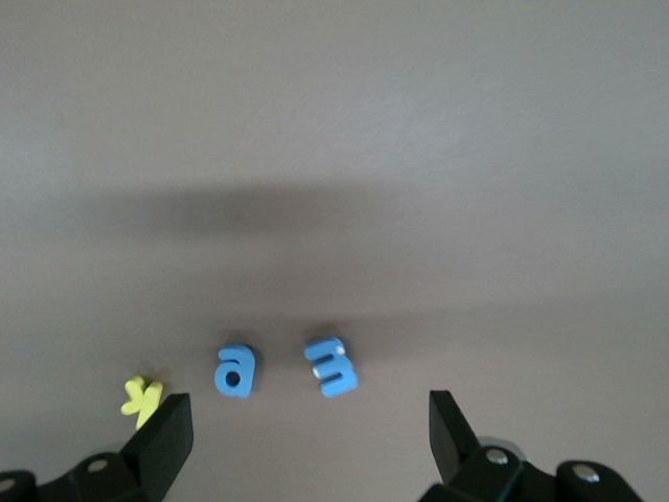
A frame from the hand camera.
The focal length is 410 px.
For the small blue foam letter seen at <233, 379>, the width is 23 millimeters.
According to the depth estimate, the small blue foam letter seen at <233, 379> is 265 millimeters from the camera.
